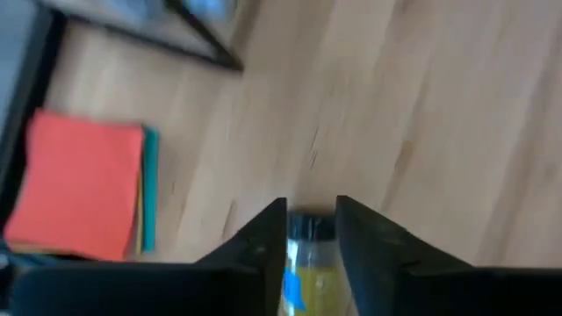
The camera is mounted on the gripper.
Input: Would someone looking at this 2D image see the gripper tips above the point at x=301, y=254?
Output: Yes.
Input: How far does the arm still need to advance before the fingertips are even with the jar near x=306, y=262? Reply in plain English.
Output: Around 8.2 centimetres to go.
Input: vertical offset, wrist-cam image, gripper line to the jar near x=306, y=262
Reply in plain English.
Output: Target offset 9.3 centimetres down.
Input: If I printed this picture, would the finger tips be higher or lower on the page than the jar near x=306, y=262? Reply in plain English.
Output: The finger tips are higher in the picture.
